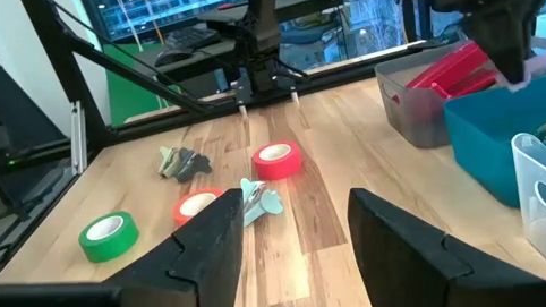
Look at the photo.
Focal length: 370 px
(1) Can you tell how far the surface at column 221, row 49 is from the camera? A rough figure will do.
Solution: The surface at column 221, row 49 sits about 1.19 m away.
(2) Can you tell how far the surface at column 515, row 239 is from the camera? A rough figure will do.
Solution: The surface at column 515, row 239 sits about 0.30 m away.
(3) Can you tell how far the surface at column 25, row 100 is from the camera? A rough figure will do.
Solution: The surface at column 25, row 100 sits about 3.13 m away.
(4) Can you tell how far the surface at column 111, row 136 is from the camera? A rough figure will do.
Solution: The surface at column 111, row 136 sits about 0.77 m away.
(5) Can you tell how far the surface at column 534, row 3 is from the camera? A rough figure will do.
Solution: The surface at column 534, row 3 sits about 0.33 m away.
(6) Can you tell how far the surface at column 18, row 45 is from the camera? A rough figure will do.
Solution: The surface at column 18, row 45 sits about 3.14 m away.
